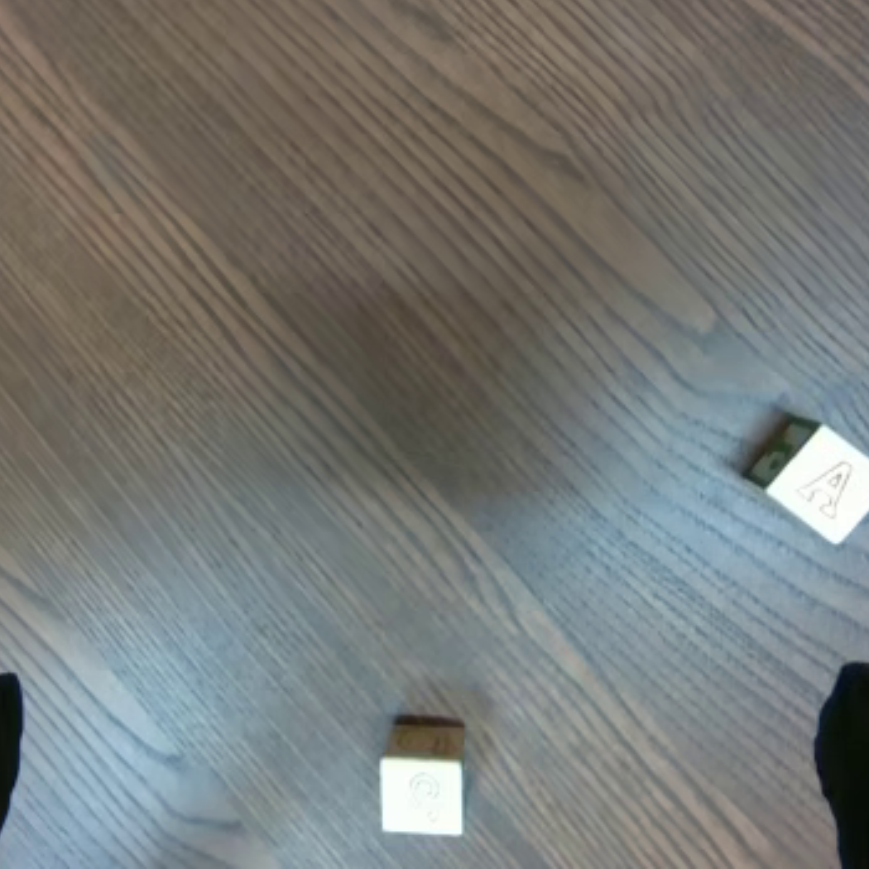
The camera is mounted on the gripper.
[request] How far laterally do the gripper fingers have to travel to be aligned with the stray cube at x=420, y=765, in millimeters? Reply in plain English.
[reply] The left-right offset of the stray cube at x=420, y=765 with respect to the end effector is 13 mm to the right.
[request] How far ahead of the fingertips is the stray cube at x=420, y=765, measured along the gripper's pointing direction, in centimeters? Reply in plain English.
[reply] Ignoring sideways offset, the stray cube at x=420, y=765 is ahead of the fingertips along the gripper's axis by 14.3 cm.
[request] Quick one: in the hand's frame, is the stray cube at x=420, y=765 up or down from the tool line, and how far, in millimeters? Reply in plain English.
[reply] The up/down offset of the stray cube at x=420, y=765 from the tool axis, in the gripper's frame, is 175 mm down.
